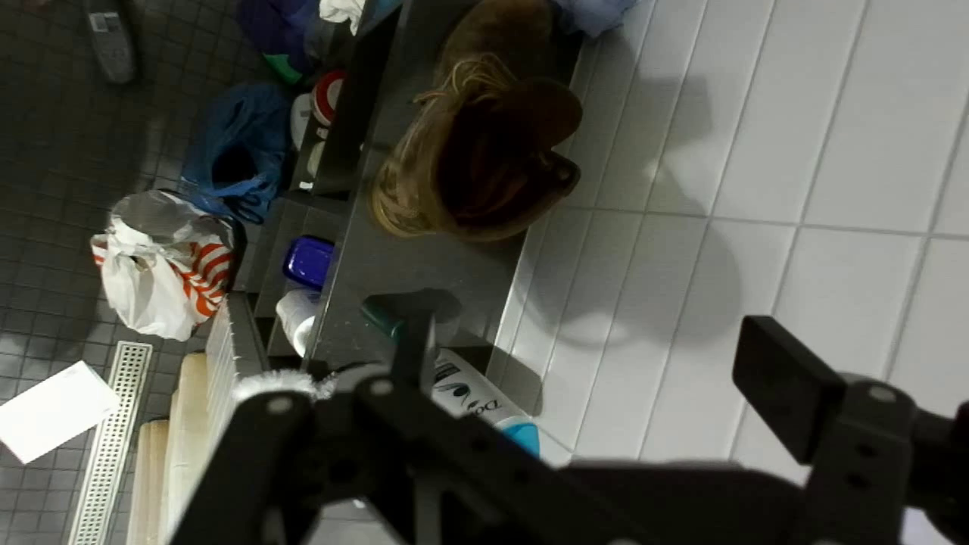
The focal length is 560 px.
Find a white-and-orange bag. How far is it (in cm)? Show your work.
Location: (147, 284)
Edge pixels: (127, 327), (191, 204)
Size in the image = sqrt((191 - 127)**2 + (327 - 204)**2) = 139 px
Physical size ~ 29.0 cm
Distance from the camera = focal length * physical size / size in the image = 560 * 29.0 / 139 = 116.8 cm
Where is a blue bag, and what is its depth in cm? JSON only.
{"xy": [257, 126], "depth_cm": 112.5}
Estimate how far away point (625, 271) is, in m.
0.500
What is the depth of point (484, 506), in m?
0.080
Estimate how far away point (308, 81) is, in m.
1.234
